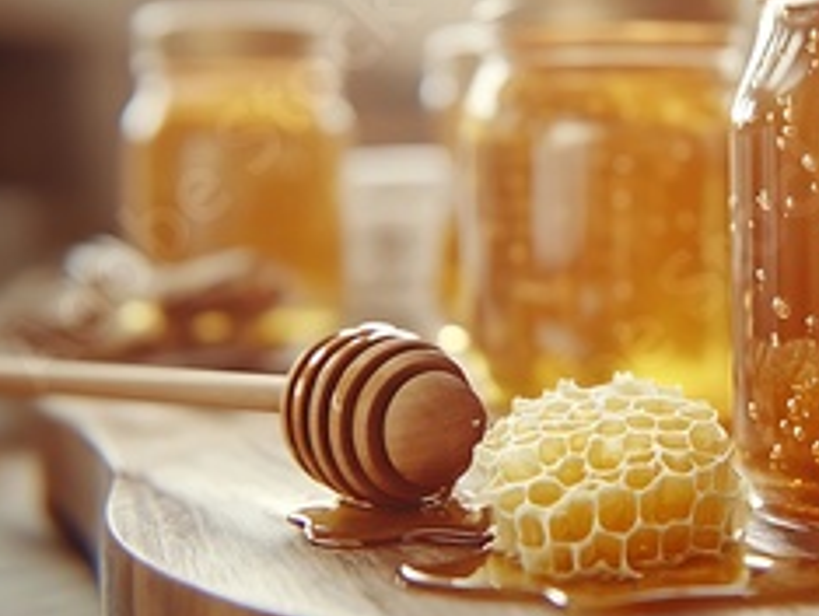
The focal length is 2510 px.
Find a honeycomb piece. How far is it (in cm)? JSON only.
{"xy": [607, 481], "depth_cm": 43.4}
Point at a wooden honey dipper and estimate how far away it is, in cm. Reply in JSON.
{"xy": [323, 400], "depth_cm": 47.7}
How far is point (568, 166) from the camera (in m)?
0.597
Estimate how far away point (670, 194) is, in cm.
59.7
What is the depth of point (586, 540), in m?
0.427
